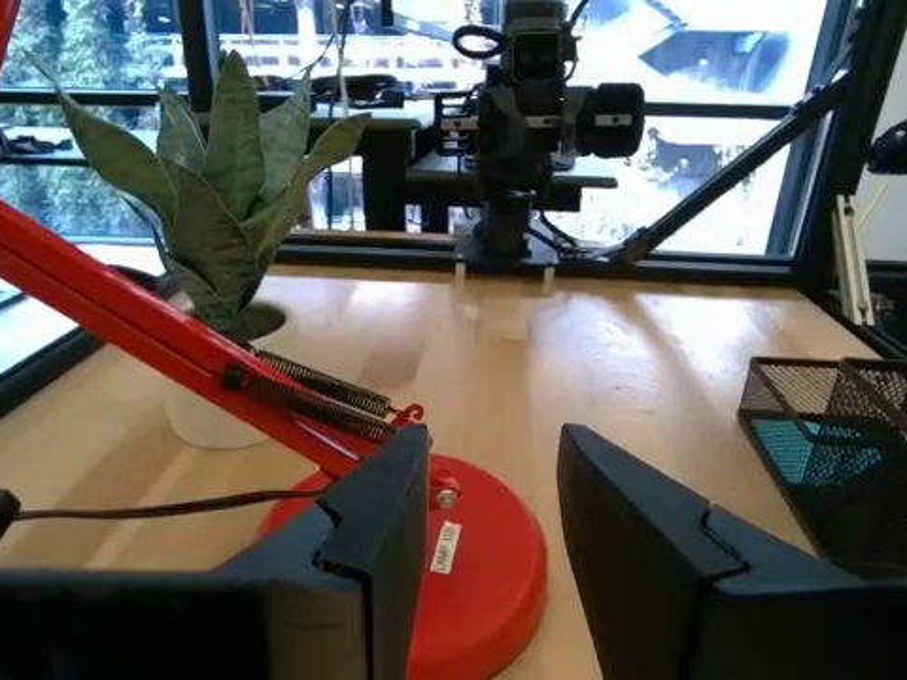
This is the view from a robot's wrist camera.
(1) Camera view: the white pot located at [210, 427] left or right of the gripper?
Solution: Left.
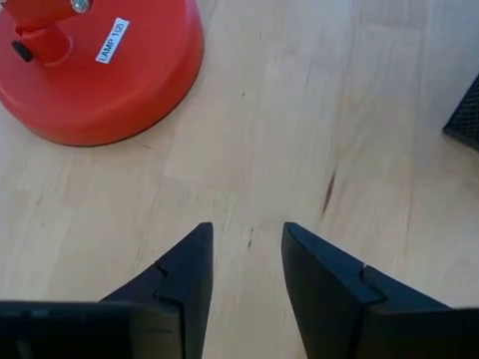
(2) Camera view: the red lamp located at [94, 63] left or right of the gripper?
Solution: Left.
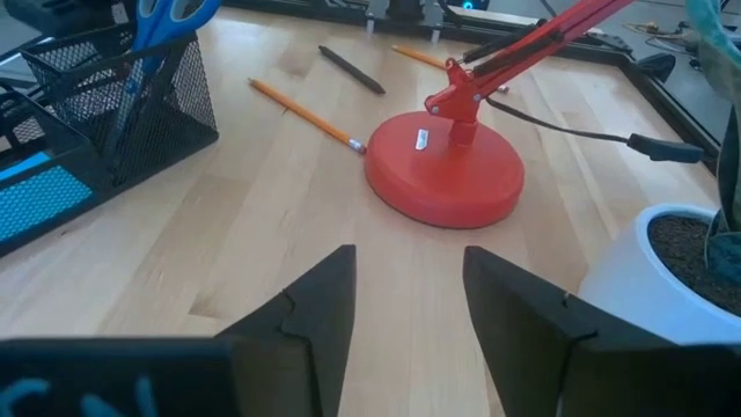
(3) Camera view: the orange pencil located at [258, 85] left or right of the gripper?
Solution: Left.
